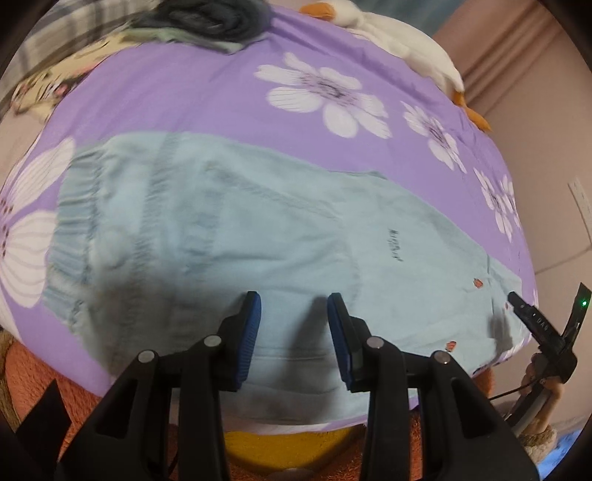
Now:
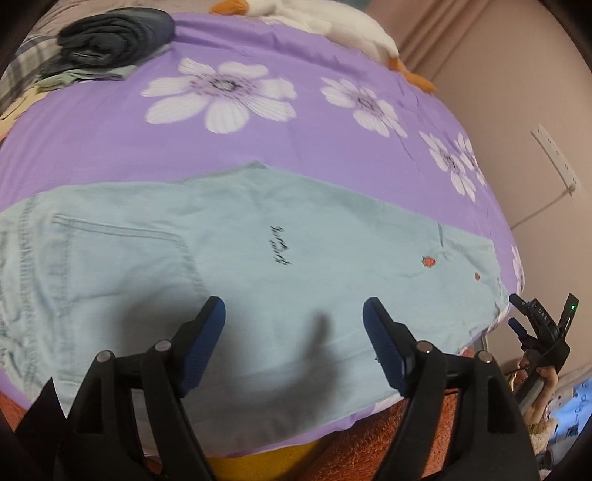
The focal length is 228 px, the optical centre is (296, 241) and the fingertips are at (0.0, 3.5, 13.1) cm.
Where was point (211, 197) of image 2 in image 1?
[350, 191]
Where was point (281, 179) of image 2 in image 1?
[397, 191]
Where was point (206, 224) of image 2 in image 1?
[350, 214]
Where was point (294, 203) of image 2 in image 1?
[404, 213]
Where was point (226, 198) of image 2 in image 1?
[362, 196]
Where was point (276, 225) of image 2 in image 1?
[393, 229]
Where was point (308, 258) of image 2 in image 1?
[412, 259]
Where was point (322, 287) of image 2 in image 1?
[420, 285]
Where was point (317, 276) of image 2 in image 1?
[417, 275]
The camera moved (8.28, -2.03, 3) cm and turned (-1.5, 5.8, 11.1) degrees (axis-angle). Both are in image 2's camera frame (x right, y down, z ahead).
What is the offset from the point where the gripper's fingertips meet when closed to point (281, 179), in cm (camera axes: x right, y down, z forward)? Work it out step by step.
Match in image 1: (397, 191)
Lens distortion: too large to triangulate
Depth: about 19.0 cm
Right of the camera: about -1.3 cm
Down from the camera: about -5.4 cm
Offset = (right, down, depth) - fingertips = (-1.3, -5.4, 19.0) - (0.0, 3.5, 13.1) = (-1.3, -8.9, 5.9) cm
Between the fingers? no
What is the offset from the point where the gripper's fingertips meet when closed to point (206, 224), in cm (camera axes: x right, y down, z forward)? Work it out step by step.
Match in image 1: (350, 214)
Lens distortion: small
With the camera's turn undone = (350, 214) rotated by (1.5, -5.8, -11.1) degrees = (320, 201)
Disparity in x = 320 - 206 = 114 px
Pixels from centre = 320 - 296 = 24 px
Depth = (focal length * move right - pixels from centre * move ahead) / disparity = (228 * 8.28 - 24 * 3) / 114 = (1887.84 - 72) / 114 = 1815.84 / 114 = 15.9 cm
Right of the camera: about -6.7 cm
Down from the camera: about -1.3 cm
Offset = (right, down, depth) - fingertips = (-6.7, -1.3, 15.9) - (0.0, 3.5, 13.1) = (-6.7, -4.8, 2.8) cm
Between the fingers? no
